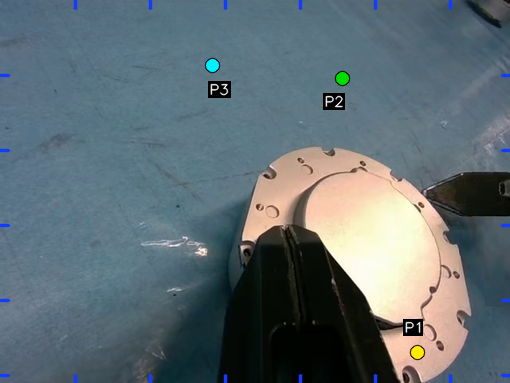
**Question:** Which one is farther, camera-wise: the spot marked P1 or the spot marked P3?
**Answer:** the spot marked P3

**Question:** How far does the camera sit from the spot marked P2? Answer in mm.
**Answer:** 232 millimetres

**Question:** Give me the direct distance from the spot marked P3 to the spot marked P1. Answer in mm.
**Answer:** 169 millimetres

